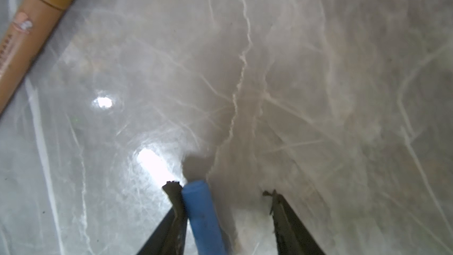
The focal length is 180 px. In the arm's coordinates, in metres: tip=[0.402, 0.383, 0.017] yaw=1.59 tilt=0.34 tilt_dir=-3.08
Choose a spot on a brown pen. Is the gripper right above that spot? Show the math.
Brown pen: pixel (20, 35)
Going straight down, the gripper lands at: (227, 200)
Gap right in the image ≈ -0.091 m
Gap up in the image ≈ 0.081 m
Image right, in the arm's axes = (cos(yaw), sin(yaw)) = (cos(1.59), sin(1.59)) = (-0.019, 1.000)
Image up, in the arm's axes = (-sin(yaw), cos(yaw)) = (-1.000, -0.019)
Move = gap right × image right + gap up × image up = -0.091 × (-0.019, 1.000) + 0.081 × (-1.000, -0.019) = (-0.079, -0.093) m
New position = tip + move = (0.402, 0.383) + (-0.079, -0.093) = (0.323, 0.290) m
Distance to move = √((-0.079)² + (-0.093)²) = 0.122 m
Lined up (within 0.02 m)? 0.122 ≥ 0.02, so no
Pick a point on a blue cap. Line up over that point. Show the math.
Blue cap: pixel (203, 218)
Going straight down, the gripper lands at: (227, 200)
Gap right in the image ≈ -0.012 m
Gap up in the image ≈ -0.001 m
Image right, in the arm's axes = (cos(yaw), sin(yaw)) = (cos(1.59), sin(1.59)) = (-0.019, 1.000)
Image up, in the arm's axes = (-sin(yaw), cos(yaw)) = (-1.000, -0.019)
Move = gap right × image right + gap up × image up = -0.012 × (-0.019, 1.000) + (-0.001) × (-1.000, -0.019) = (0.001, -0.012) m
New position = tip + move = (0.402, 0.383) + (0.001, -0.012) = (0.403, 0.371) m
Distance to move = √(0.001² + (-0.012)²) = 0.012 m
Lined up before the move (within 0.02 m)? 0.012 < 0.02, so yes
